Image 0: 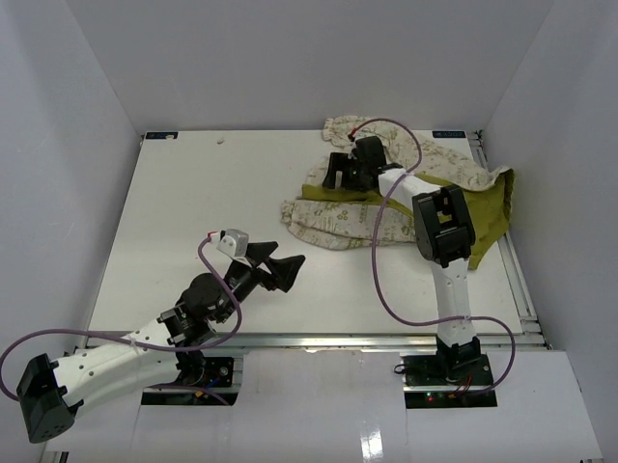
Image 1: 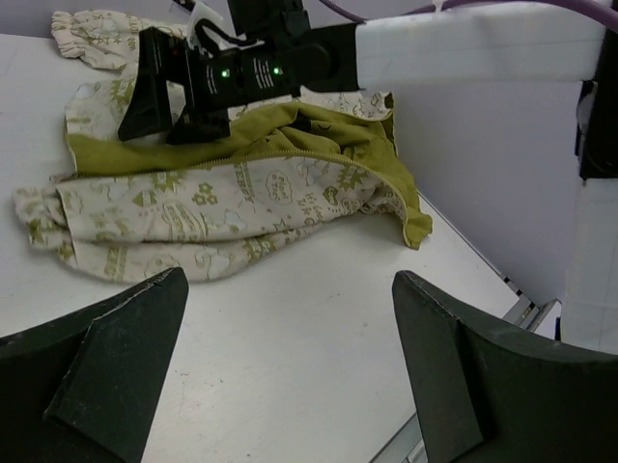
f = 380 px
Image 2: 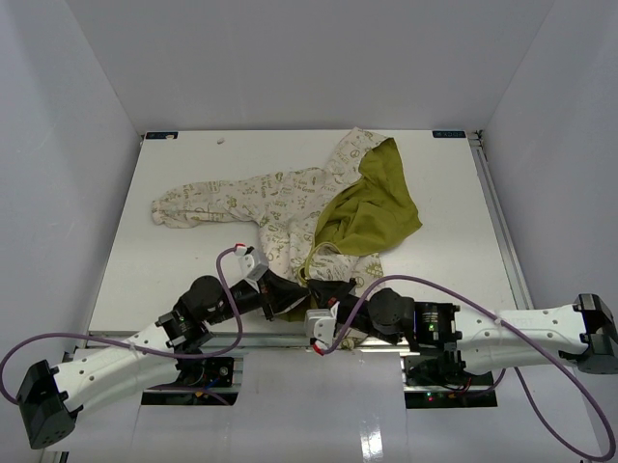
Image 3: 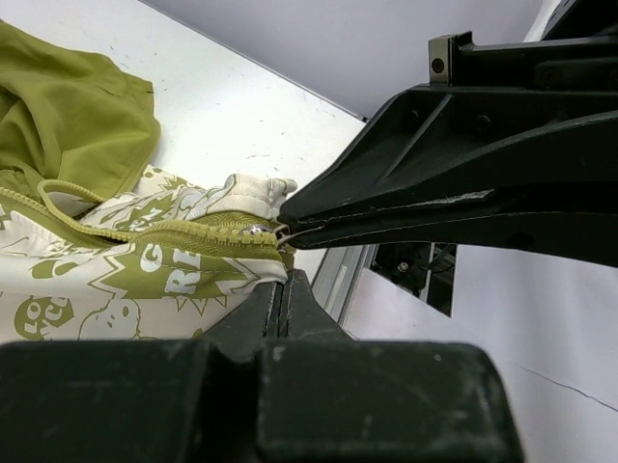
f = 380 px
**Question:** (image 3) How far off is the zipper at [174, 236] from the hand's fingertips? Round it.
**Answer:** Estimated at 5 cm.

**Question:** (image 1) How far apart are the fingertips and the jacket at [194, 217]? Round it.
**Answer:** Estimated at 30 cm.

